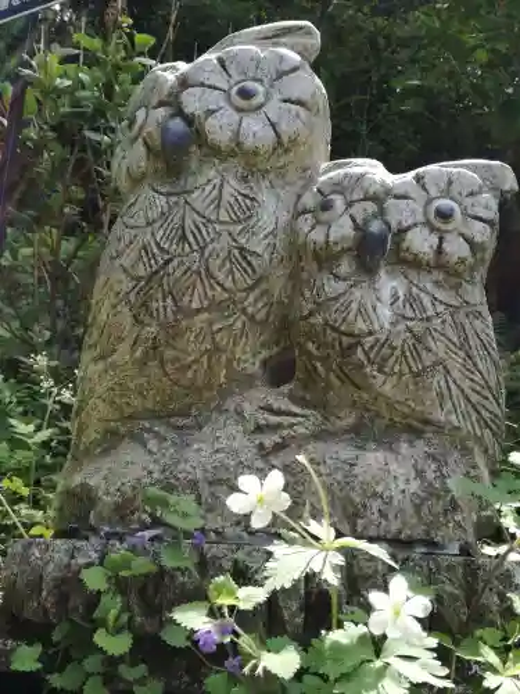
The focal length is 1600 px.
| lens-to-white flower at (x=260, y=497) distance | 75.6 cm |
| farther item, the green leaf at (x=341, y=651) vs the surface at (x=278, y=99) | the surface at (x=278, y=99) |
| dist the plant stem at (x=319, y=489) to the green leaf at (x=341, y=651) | 7.5 cm |
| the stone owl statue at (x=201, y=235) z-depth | 95.7 cm |
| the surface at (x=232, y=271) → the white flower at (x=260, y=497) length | 22.9 cm |
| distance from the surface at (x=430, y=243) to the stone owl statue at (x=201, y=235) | 13.6 cm |
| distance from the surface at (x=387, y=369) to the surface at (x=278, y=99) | 17.9 cm |
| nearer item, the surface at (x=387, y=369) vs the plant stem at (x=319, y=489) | the plant stem at (x=319, y=489) |
